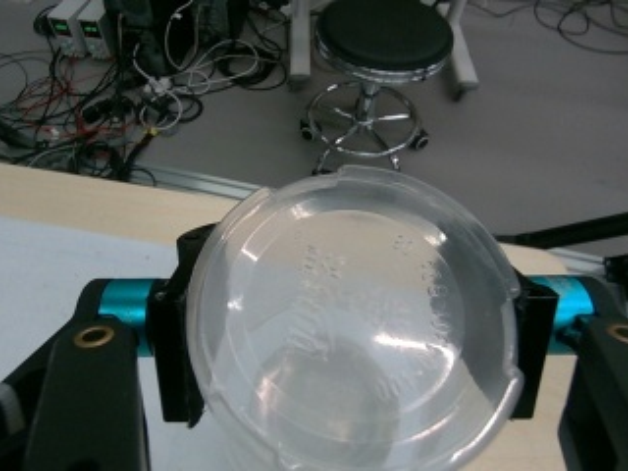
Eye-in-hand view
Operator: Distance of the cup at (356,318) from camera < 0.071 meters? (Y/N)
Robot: N.
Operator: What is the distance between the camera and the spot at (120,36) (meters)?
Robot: About 1.36 meters.
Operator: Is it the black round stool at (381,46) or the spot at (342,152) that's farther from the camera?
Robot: The spot at (342,152).
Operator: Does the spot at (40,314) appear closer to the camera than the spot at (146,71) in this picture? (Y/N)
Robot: Y.
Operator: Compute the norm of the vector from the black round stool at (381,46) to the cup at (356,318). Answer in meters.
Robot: Close to 0.96 meters.
